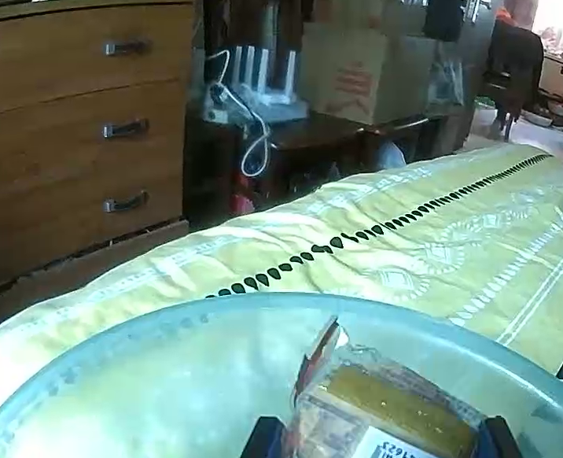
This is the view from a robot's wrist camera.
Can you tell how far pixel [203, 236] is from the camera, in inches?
22.6 inches
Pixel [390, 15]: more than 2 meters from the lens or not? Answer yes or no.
no
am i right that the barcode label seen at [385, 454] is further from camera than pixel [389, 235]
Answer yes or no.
no
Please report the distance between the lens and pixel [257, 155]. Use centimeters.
131.9 centimeters
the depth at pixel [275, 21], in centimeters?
164.5 centimeters
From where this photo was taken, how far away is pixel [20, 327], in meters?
0.405 meters
